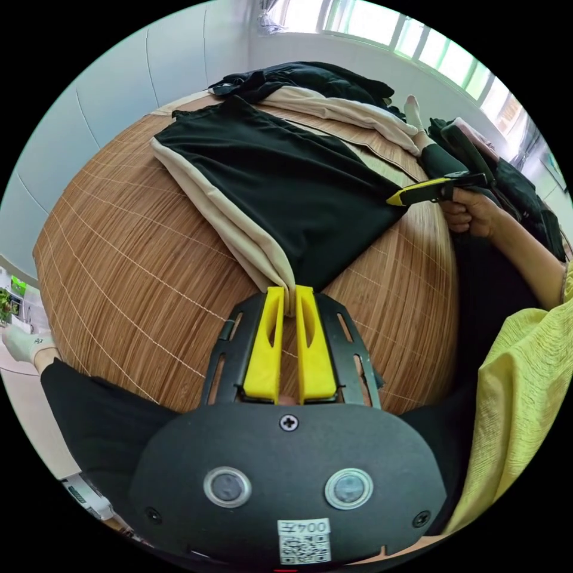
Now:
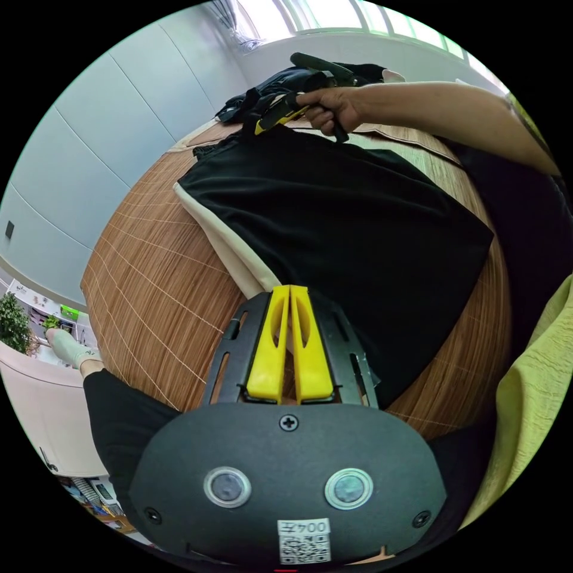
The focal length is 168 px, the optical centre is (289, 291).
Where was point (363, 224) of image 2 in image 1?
[347, 226]
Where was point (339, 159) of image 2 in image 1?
[333, 163]
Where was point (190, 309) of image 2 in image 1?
[168, 284]
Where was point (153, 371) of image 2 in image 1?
[119, 354]
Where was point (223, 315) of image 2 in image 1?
[209, 292]
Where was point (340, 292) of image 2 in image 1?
[325, 280]
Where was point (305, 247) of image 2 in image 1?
[297, 236]
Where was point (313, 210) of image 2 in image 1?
[306, 204]
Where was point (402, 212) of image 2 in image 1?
[379, 222]
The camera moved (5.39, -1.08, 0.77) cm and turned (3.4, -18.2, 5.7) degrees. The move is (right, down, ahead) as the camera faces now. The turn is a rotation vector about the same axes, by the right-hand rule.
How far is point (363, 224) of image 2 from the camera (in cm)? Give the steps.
Match in image 1: (347, 226)
Lens distortion: too large to triangulate
Depth by eye ≈ 20.3 cm
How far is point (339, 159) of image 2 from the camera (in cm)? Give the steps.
Match in image 1: (333, 163)
Lens distortion: too large to triangulate
Depth by eye ≈ 24.1 cm
